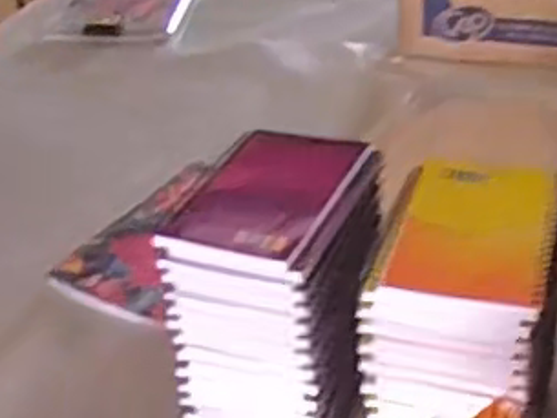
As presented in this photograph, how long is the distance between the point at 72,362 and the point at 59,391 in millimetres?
25

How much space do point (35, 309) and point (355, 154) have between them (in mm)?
277

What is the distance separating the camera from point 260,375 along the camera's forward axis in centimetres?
58.3

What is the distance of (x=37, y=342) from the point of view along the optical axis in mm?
718

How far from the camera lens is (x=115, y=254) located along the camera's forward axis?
2.507 ft

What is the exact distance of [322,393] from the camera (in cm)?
58.4

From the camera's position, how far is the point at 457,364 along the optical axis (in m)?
0.517

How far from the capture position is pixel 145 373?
685mm

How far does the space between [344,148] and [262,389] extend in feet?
0.494

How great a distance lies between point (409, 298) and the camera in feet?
1.658

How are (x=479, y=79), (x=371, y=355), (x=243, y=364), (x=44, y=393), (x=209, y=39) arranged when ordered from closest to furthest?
(x=371, y=355) → (x=243, y=364) → (x=44, y=393) → (x=479, y=79) → (x=209, y=39)

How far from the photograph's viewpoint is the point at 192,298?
573mm

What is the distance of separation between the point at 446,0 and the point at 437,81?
0.285 feet

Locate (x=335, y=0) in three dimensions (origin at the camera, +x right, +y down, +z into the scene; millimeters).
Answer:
(67, -246, 1214)

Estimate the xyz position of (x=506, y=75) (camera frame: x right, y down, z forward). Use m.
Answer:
(0.218, -0.127, 0.964)

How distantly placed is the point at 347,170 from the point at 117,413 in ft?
0.727

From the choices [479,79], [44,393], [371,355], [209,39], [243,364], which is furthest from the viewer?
[209,39]

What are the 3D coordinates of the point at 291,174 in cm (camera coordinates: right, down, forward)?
(0.8, -2.0, 58.8)

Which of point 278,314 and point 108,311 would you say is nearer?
point 278,314

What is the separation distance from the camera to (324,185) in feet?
1.896

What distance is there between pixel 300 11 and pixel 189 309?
0.696m

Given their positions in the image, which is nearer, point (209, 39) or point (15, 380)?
point (15, 380)

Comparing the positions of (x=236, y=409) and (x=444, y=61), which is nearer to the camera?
(x=236, y=409)
